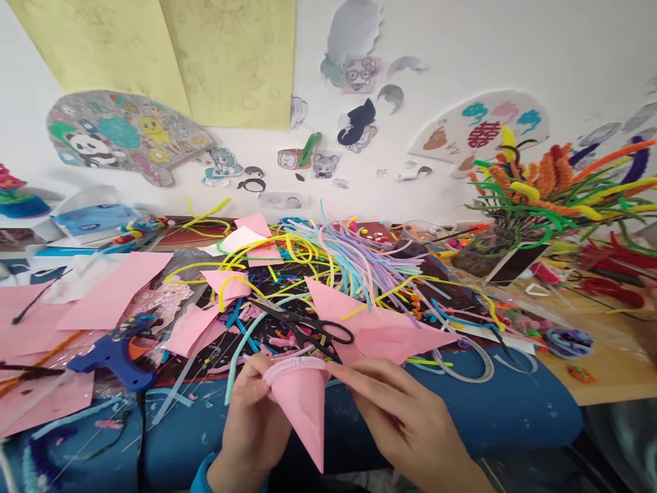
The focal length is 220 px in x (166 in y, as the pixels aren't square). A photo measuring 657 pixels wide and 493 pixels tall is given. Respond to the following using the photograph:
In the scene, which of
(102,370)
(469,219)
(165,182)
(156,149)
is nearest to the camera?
(102,370)

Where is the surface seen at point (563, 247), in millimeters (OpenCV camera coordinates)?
(753, 7, 788)

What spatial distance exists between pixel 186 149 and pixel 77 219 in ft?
1.033

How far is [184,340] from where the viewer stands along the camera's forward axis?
290mm

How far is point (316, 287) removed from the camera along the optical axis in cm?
39.3

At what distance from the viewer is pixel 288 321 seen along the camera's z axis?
336 mm

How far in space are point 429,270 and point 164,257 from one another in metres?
0.587

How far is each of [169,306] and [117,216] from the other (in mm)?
347

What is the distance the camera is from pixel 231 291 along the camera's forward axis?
13.79 inches

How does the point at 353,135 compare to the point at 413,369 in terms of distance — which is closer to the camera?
the point at 413,369

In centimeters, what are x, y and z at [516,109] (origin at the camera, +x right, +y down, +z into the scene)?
(40.7, -39.4, 53.6)

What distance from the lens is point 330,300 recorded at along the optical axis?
1.255 feet

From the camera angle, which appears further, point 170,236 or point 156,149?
point 170,236

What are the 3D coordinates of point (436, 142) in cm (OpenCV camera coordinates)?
(25.1, -32.3, 55.4)

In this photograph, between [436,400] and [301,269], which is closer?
[436,400]

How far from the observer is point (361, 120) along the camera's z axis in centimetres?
48.7

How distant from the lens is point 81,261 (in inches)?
14.73

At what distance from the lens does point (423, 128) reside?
521 millimetres

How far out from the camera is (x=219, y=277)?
37.0 centimetres

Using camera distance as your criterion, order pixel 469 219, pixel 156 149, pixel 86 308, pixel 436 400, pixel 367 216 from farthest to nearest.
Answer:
pixel 469 219 > pixel 367 216 > pixel 156 149 > pixel 86 308 > pixel 436 400

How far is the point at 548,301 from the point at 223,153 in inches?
35.56

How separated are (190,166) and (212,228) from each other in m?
0.199

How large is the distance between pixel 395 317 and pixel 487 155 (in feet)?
1.920
